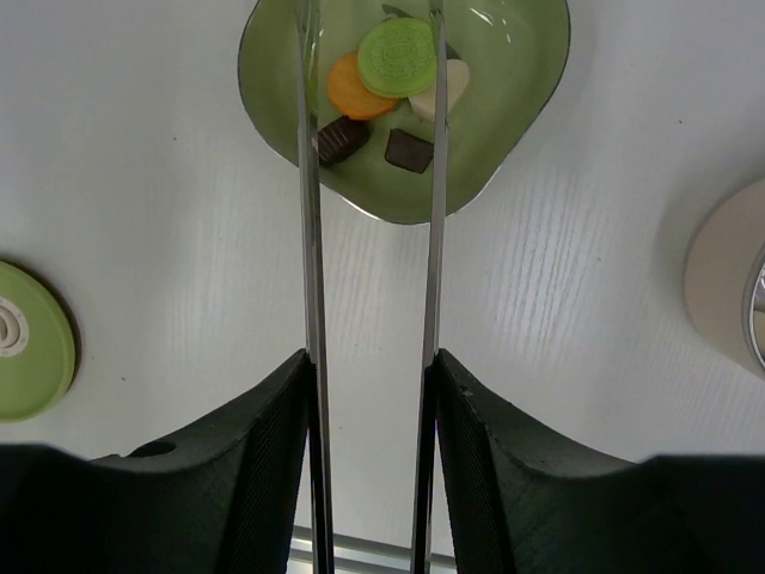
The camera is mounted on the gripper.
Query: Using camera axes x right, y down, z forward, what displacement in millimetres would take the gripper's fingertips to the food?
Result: (-11, -126, 93)
